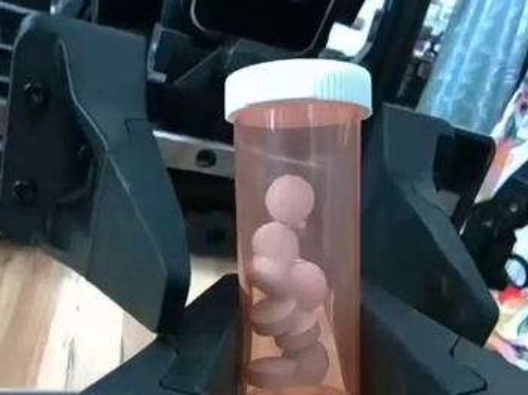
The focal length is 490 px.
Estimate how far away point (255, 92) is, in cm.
8.9
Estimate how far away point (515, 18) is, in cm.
249.0
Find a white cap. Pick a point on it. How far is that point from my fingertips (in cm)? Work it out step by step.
Where the fingertips would meet: pixel (300, 299), depth ~ 11.0 cm
White cap: pixel (287, 78), depth ~ 8.7 cm
Forward = object depth - fingertip depth = 8.7 - 11.0 = -2.3 cm
Right of the fingertips ~ -0.4 cm
Down from the fingertips ~ -4.4 cm
Straight-line distance = sqrt(forward**2 + right**2 + down**2) = sqrt((-2.3)**2 + (-0.4)**2 + (-4.4)**2) = 5.0 cm
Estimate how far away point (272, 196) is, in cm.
9.0
